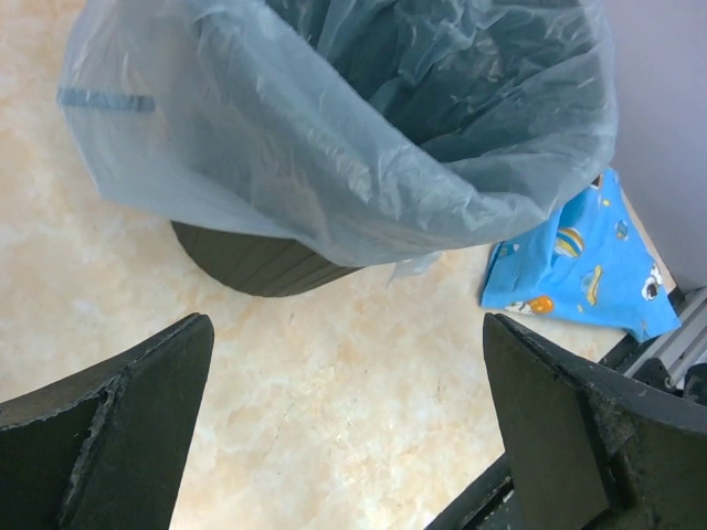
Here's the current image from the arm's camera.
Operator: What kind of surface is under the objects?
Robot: A beige, marble-patterned floor
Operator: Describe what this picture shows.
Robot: Between two dark gripper jaws, a dark bin lined with a grey-blue plastic bag stands on a tiled-looking floor, with a bright blue patterned item beside it near a pale wall.
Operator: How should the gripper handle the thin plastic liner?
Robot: Pinch its rim gently to avoid tearing it
Operator: Find the depth of the bag near (333,123). Report lengths in centimeters. Number only.
Robot: 17.7
Operator: dist the bag near (333,123) to point (253,202)? Report lengths in centimeters. Number only.
Robot: 6.6
